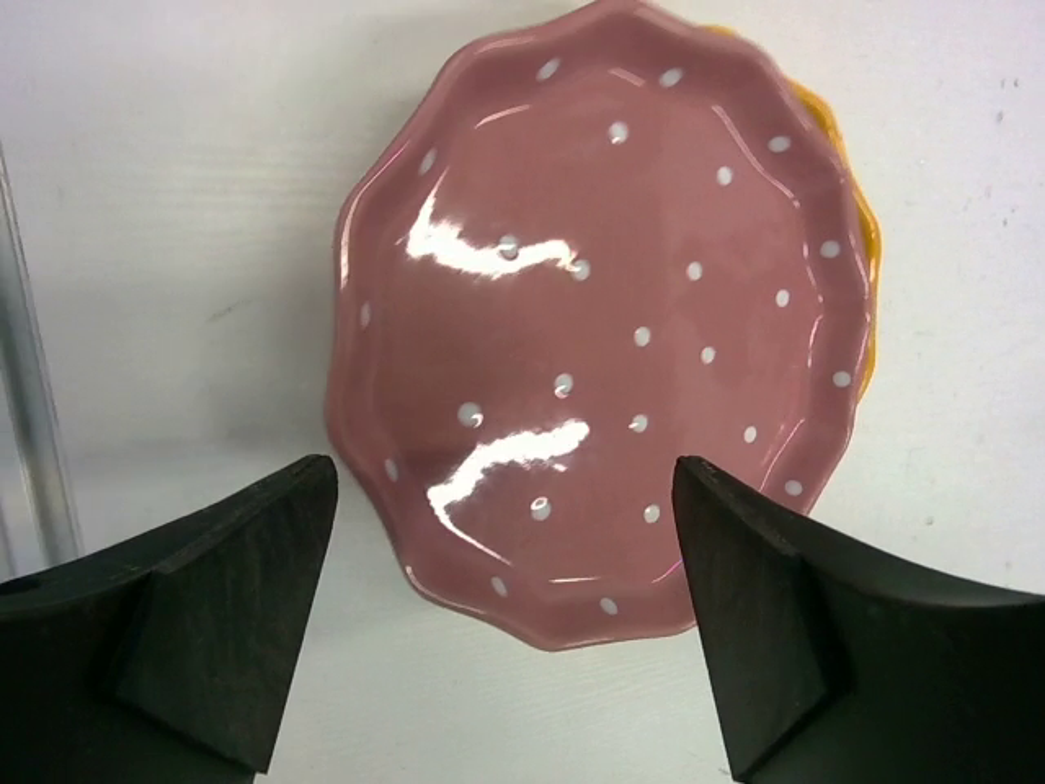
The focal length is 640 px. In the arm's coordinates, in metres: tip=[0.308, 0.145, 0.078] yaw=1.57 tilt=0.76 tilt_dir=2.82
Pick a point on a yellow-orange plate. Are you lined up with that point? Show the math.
Yellow-orange plate: pixel (871, 244)
Where the gripper would land if it went straight down: (466, 432)
Offset right in the picture ≈ 0.153 m
Offset up in the picture ≈ 0.057 m
Picture right, in the arm's axes = (cos(yaw), sin(yaw)) = (cos(1.57), sin(1.57)) = (0.001, 1.000)
Picture up, in the arm's axes = (-sin(yaw), cos(yaw)) = (-1.000, 0.001)
Move = offset right * picture right + offset up * picture up = 0.153 * (0.001, 1.000) + 0.057 * (-1.000, 0.001) = (-0.057, 0.153) m
New position = tip + move = (0.308, 0.145) + (-0.057, 0.153) = (0.251, 0.298) m
Length of the move = sqrt((-0.057)^2 + 0.153^2) = 0.163 m
Lined up (within 0.02 m)? 0.163 >= 0.02, so no
